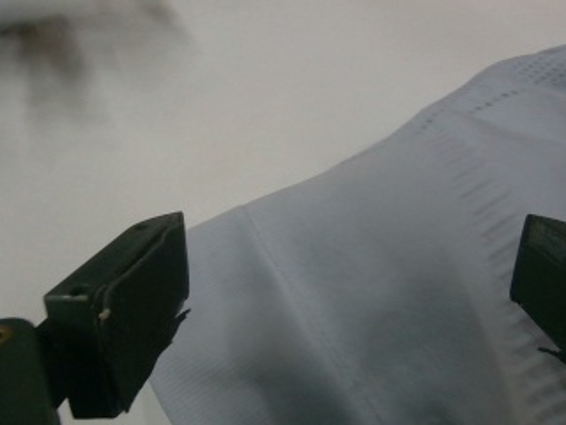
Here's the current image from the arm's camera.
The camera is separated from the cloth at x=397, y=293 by 5.3 inches.
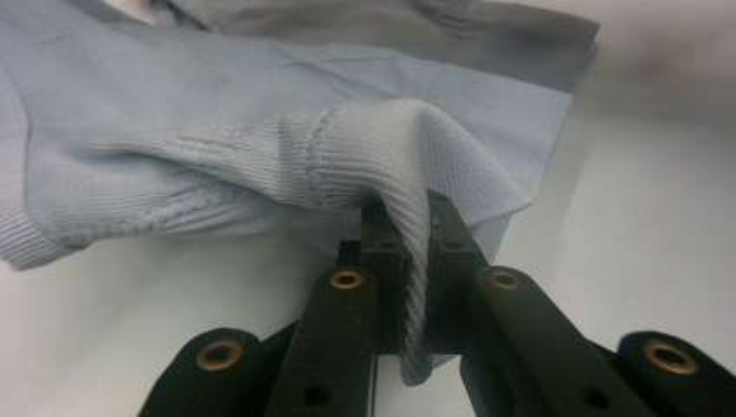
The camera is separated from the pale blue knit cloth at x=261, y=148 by 4.3 inches.
